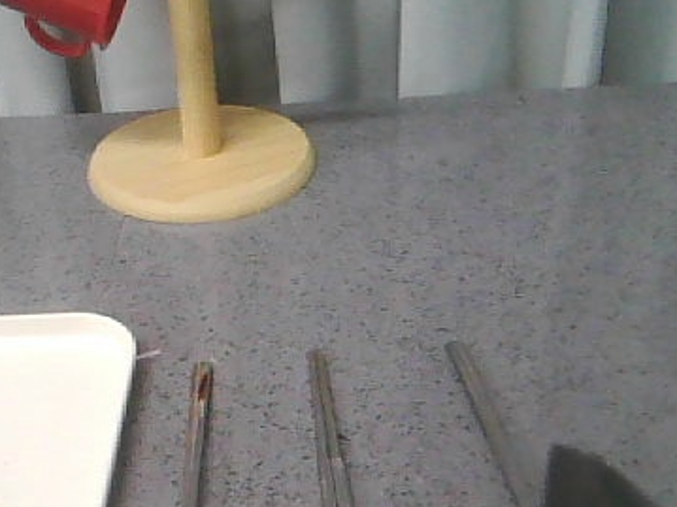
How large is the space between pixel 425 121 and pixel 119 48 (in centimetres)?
23.1

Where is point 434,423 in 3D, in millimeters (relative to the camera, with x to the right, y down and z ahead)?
(42, 74, 408)

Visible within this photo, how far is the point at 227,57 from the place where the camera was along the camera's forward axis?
70.4 centimetres

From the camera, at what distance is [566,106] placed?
68.2cm

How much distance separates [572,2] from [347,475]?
436 millimetres

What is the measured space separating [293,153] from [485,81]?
0.185 metres

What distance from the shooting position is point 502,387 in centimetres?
42.9

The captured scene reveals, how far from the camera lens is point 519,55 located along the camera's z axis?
71.3 cm

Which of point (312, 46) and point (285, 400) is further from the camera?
point (312, 46)

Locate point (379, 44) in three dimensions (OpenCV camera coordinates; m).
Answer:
(0.030, -0.154, 0.699)

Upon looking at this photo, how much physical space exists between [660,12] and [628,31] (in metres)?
0.024

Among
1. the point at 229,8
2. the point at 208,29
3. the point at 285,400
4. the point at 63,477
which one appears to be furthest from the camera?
the point at 229,8

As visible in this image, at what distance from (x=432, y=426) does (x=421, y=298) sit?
0.096 meters

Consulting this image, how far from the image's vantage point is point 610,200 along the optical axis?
56.9 cm

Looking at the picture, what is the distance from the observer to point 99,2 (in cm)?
51.6

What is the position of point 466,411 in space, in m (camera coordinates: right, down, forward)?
(0.056, 0.070, 0.415)

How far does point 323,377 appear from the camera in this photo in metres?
0.432

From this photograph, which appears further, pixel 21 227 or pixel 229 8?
pixel 229 8

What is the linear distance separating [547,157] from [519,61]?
0.416 feet

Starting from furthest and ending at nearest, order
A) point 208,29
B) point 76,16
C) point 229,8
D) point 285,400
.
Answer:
point 229,8 > point 208,29 > point 76,16 > point 285,400

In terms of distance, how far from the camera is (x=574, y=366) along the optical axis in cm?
44.0

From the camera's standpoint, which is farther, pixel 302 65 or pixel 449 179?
pixel 302 65

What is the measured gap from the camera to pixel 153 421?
0.409 meters
